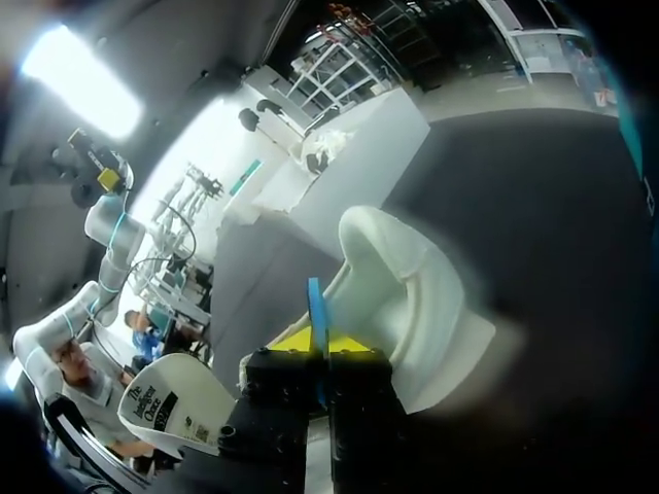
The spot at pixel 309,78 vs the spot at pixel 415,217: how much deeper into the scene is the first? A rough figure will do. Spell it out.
two thousand seven hundred seventy-two millimetres
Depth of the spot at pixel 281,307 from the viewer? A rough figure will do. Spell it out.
three hundred thirty-nine millimetres
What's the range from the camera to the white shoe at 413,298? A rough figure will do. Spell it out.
ninety millimetres
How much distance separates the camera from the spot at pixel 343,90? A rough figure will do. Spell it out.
three thousand one hundred sixty-three millimetres
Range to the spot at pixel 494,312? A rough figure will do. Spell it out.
one hundred fifteen millimetres
